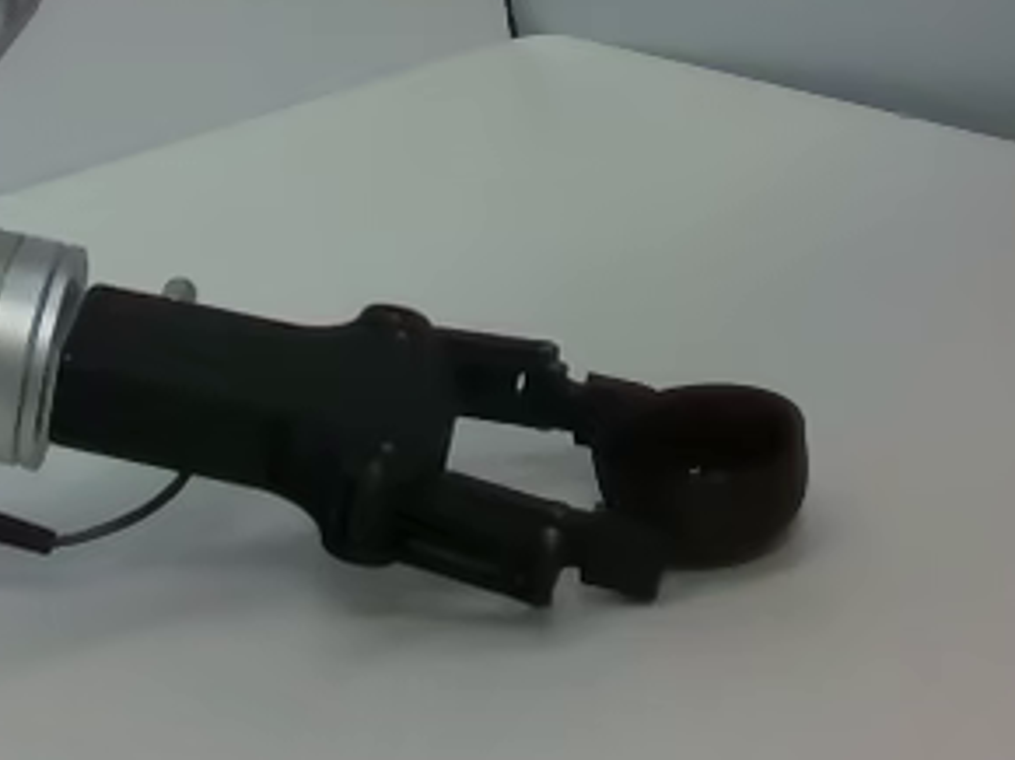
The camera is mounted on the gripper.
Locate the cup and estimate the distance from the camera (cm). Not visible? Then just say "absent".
[701, 467], 51 cm
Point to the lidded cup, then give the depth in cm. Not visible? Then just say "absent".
absent
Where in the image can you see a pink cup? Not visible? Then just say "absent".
absent
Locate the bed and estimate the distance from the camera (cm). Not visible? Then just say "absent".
absent
